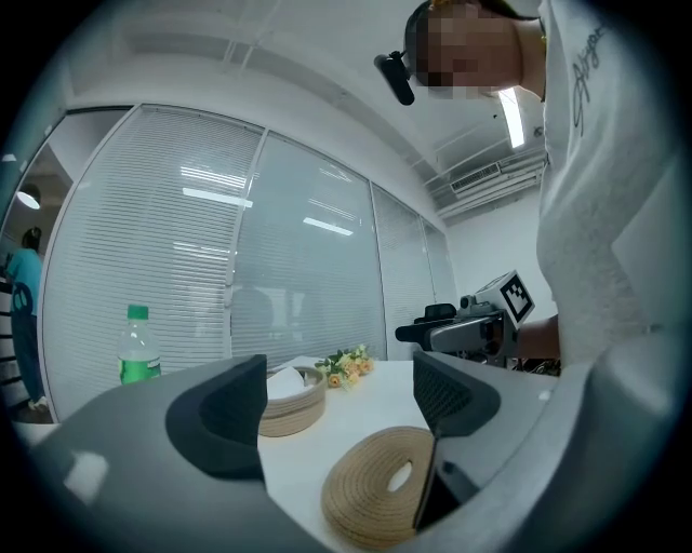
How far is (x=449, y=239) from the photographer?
2.973 m

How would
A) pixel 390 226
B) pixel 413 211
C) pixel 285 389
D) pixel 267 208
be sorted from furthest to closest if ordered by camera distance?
pixel 413 211
pixel 390 226
pixel 267 208
pixel 285 389

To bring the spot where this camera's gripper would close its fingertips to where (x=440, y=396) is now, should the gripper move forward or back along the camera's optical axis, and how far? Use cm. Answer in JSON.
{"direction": "back", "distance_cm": 5.2}

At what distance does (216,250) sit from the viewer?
0.643 metres

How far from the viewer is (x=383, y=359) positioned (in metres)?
1.169

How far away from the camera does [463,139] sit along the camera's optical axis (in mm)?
1840

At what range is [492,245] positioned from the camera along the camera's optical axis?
2.368 m

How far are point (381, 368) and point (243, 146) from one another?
147.7 centimetres

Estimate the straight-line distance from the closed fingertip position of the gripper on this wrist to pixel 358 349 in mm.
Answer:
472

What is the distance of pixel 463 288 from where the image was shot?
8.623ft

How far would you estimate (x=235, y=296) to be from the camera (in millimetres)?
665

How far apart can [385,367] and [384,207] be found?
1494 mm

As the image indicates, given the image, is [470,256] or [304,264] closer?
[304,264]

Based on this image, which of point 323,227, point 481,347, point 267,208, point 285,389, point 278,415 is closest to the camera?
point 481,347

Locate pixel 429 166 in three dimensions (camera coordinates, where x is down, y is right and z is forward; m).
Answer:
(-2.008, 1.517, 2.533)

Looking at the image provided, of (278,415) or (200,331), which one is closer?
(278,415)

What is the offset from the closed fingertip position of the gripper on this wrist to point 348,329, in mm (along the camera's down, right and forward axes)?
(313, -6, 919)

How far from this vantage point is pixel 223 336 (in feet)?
1.935

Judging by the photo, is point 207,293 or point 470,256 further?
point 470,256

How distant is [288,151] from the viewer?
1002mm

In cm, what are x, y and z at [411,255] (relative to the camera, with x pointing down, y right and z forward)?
(-21.1, 70.9, 176.0)

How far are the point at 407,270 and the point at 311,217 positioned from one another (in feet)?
3.584

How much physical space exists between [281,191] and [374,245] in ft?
2.724

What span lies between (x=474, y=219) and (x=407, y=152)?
5.988ft

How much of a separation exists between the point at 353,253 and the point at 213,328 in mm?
960

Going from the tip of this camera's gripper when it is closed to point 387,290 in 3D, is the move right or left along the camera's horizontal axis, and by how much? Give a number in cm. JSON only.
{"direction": "right", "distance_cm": 32.3}

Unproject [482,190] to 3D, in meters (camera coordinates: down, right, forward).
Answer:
(-1.428, 2.289, 2.127)
